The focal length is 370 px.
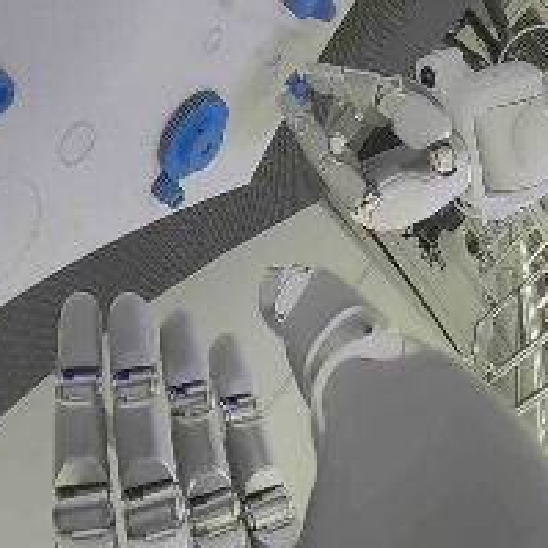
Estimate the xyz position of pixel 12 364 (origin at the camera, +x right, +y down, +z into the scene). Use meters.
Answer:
(-0.227, 0.045, 0.284)

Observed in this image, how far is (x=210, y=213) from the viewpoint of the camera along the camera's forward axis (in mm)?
457

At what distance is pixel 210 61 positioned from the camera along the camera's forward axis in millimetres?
268

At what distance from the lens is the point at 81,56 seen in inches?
7.12

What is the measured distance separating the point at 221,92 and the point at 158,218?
4.55 inches

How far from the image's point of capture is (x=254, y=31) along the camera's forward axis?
276mm

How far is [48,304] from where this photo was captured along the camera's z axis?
29.0cm

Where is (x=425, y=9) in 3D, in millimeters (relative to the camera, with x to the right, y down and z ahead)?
(185, -303, 460)

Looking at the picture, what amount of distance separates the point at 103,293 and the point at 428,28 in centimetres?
52.7

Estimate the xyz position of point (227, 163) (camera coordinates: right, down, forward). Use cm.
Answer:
(-5.0, -9.3, 40.0)

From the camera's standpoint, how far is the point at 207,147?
307 mm

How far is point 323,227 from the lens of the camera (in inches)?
54.22

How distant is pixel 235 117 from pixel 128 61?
147 mm

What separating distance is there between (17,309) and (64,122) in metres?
0.126

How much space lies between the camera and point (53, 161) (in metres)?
0.212

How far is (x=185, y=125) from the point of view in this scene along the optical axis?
28.0 cm
